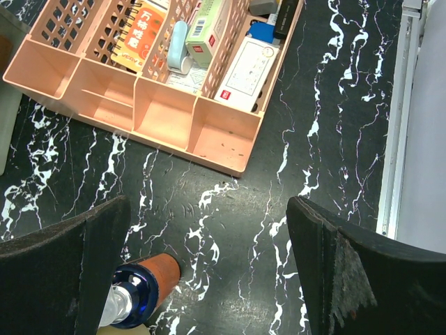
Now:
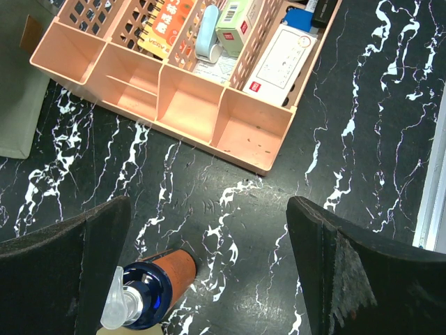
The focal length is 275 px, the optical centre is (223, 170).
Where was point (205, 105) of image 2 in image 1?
[179, 113]
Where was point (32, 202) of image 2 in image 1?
[9, 219]
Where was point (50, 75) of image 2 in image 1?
[23, 91]
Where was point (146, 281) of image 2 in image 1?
[134, 282]
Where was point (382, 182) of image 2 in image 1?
[346, 176]
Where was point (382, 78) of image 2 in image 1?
[339, 82]
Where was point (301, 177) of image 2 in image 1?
[273, 176]
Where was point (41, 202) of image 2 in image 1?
[19, 217]
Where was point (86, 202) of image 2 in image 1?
[66, 214]
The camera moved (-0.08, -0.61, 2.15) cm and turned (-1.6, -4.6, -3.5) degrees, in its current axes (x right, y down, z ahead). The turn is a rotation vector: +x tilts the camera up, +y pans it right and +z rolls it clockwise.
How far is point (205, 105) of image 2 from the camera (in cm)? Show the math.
In image 1: (179, 113)
Lens distortion: small
Without the rotation = (179, 113) rotated by (1.6, 4.6, 3.5) degrees = (205, 104)
Shift in y = 104 − 105 = -1 px, too small to triangulate
Estimated depth ≈ 37.4 cm
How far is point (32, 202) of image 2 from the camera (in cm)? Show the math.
In image 1: (9, 219)
Lens distortion: small
Without the rotation = (9, 219) rotated by (1.6, 4.6, 3.5) degrees = (41, 197)
Shift in x = 41 − 32 = 9 px, too small to triangulate
Estimated depth ≈ 39.6 cm
